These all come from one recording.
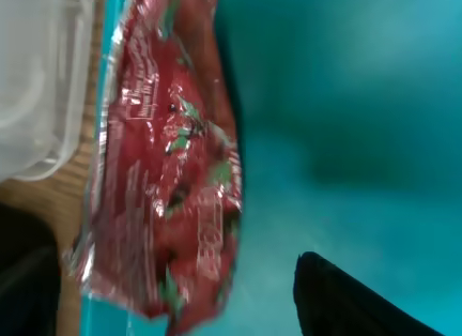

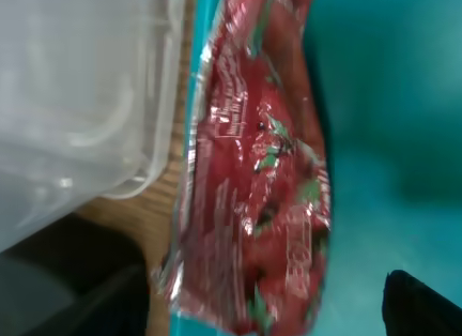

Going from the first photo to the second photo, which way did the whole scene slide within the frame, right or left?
Right.
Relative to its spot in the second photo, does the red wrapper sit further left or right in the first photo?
Left.
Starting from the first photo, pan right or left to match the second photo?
Left.
